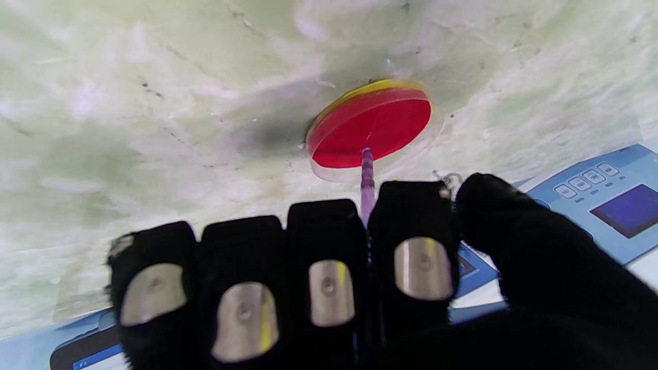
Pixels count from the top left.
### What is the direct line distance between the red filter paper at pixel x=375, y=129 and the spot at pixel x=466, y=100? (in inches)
They're about 2.8 in apart.

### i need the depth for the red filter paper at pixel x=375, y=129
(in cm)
16.6 cm, roughly.

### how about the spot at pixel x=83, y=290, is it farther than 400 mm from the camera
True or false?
false

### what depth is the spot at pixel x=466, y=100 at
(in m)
That's 0.187 m.

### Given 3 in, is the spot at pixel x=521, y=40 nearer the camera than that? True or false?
false

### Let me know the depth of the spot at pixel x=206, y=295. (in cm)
It's roughly 6.1 cm from the lens.

